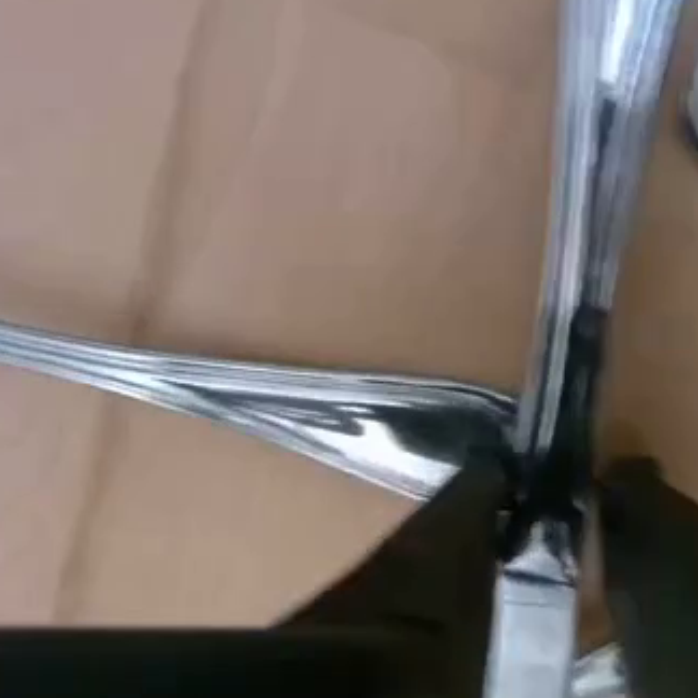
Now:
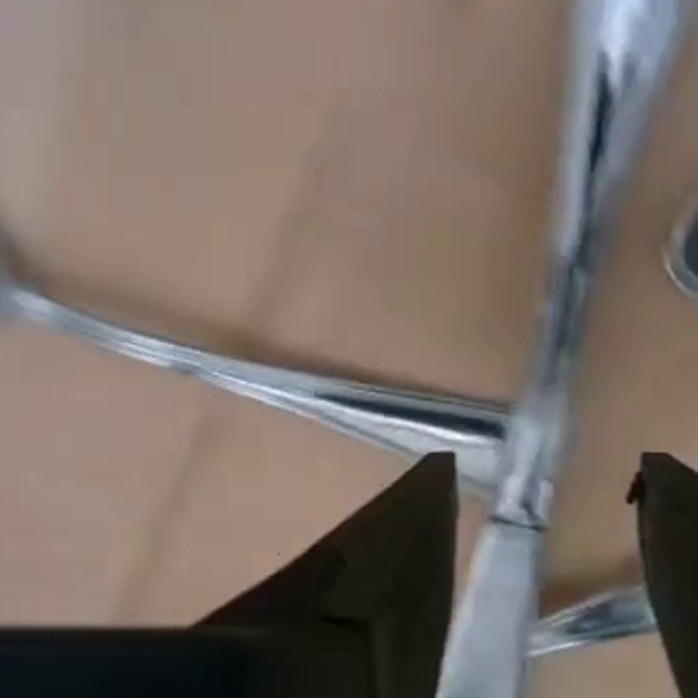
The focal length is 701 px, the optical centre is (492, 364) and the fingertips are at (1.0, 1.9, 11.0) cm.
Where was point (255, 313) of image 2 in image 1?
[141, 286]
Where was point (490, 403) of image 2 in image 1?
[478, 386]
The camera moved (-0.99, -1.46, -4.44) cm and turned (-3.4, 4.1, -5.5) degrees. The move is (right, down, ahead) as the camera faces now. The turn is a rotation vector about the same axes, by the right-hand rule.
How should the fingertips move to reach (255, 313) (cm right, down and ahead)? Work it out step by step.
Same point in image 1: (141, 286)
Lens distortion: small
Corrected for the turn = (141, 286) rotated by (3.4, -4.1, 5.5) degrees = (84, 202)
Shift in x = 84 − 255 = -171 px
Pixels from centre = 84 − 492 = -408 px
Depth = (focal length × move right − pixels from centre × move ahead) / shift = (701 × (-0.99) − (-408) × (-4.44)) / (-171) = (-693.99 − 1811.52) / (-171) = -2505.51 / (-171) = 14.7 cm
Right of the camera = (x − centre x) × depth / focal length = (255 − 492) × 14.7 / 701 = -5.0 cm
Down from the camera = (y − centre y) × depth / focal length = (313 − 364) × 14.7 / 701 = -1.1 cm
Offset = (right, down, depth) − fingertips = (-5.0, -1.1, 14.7) − (1.0, 1.9, 11.0) = (-6.0, -3.0, 3.7) cm
Between the fingers? no
